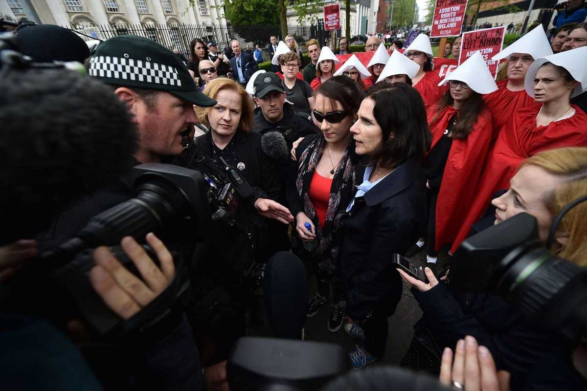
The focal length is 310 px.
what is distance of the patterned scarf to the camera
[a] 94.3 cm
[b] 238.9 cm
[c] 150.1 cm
[c] 150.1 cm
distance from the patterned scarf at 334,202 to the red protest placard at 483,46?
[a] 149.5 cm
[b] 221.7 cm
[b] 221.7 cm
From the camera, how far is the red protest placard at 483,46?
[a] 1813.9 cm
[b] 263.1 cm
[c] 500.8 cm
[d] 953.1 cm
[b] 263.1 cm
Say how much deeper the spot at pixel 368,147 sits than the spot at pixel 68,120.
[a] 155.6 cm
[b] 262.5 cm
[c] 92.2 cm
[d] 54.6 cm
[c] 92.2 cm
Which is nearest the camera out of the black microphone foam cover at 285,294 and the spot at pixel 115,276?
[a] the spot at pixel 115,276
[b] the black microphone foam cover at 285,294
[a] the spot at pixel 115,276
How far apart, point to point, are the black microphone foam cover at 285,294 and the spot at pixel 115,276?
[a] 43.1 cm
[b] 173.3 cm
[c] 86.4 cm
[a] 43.1 cm
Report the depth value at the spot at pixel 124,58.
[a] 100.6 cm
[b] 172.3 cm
[a] 100.6 cm
